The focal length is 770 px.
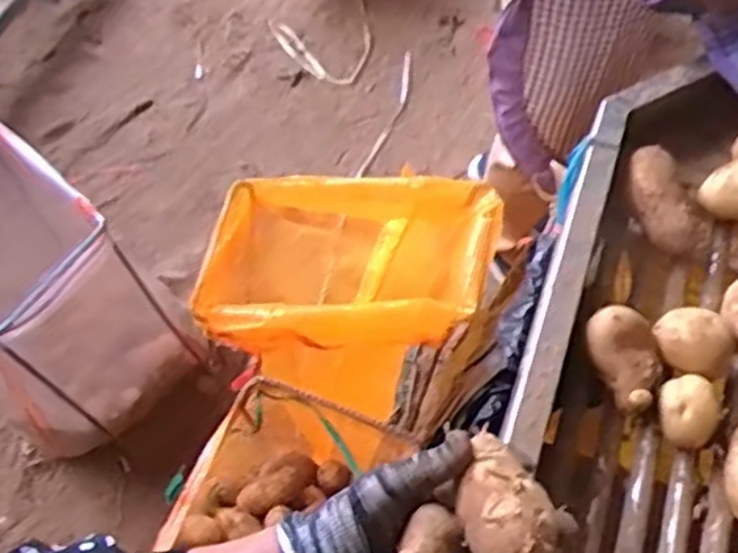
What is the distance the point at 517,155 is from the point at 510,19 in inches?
9.14

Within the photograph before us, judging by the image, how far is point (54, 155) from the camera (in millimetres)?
1566

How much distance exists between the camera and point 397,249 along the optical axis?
41.98 inches

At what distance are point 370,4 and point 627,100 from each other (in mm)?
1187

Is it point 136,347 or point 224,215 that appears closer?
point 224,215

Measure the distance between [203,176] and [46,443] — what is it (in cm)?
62.9

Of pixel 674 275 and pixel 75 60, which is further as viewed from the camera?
pixel 75 60

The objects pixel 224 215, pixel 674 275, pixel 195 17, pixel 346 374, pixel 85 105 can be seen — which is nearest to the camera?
pixel 674 275

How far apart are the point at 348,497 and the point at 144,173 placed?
1.234m

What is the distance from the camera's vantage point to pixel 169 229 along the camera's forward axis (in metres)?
1.459

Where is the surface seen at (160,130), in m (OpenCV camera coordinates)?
(-0.430, -0.302, 1.593)

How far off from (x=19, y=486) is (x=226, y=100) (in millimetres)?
891

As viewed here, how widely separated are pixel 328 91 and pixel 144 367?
2.682ft

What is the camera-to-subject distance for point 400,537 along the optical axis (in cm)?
43.7

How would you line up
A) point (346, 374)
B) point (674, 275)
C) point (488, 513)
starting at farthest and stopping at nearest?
point (346, 374) → point (674, 275) → point (488, 513)

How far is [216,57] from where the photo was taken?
5.578ft

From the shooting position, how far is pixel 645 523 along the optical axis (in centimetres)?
57.2

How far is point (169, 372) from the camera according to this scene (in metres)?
1.189

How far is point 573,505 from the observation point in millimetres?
577

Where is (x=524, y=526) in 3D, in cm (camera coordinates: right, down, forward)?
(8.4, 13.4, 41.2)

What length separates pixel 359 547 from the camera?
1.431 feet

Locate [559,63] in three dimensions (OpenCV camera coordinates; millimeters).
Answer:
(235, -263, 949)

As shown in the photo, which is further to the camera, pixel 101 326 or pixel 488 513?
pixel 101 326
